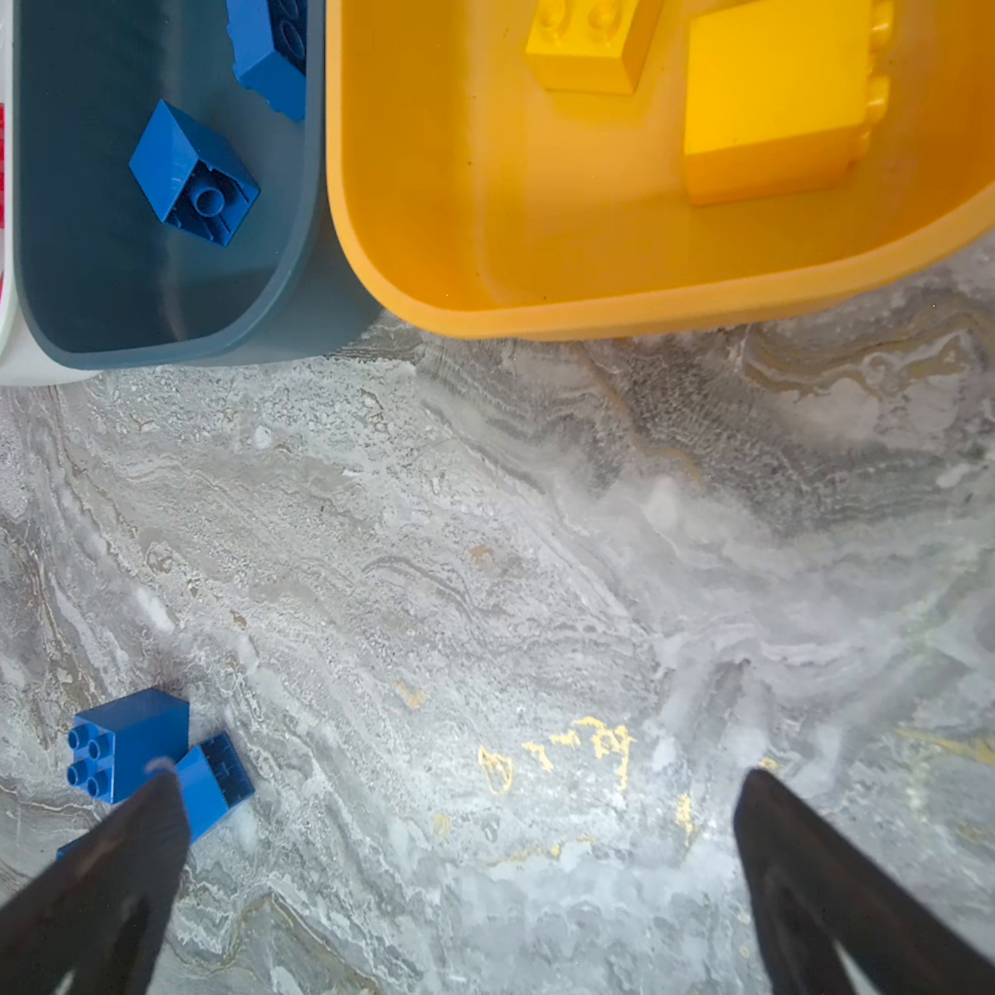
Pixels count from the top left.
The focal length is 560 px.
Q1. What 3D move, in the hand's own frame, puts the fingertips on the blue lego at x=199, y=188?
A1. left by 106 millimetres, up by 86 millimetres and forward by 204 millimetres

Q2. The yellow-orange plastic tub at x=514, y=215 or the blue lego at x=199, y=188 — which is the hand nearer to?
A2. the yellow-orange plastic tub

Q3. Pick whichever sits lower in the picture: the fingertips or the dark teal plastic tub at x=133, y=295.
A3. the fingertips

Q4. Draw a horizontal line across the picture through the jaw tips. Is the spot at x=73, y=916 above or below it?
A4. below

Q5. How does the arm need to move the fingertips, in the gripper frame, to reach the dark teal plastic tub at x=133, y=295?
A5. left by 151 millimetres, up by 43 millimetres and forward by 217 millimetres

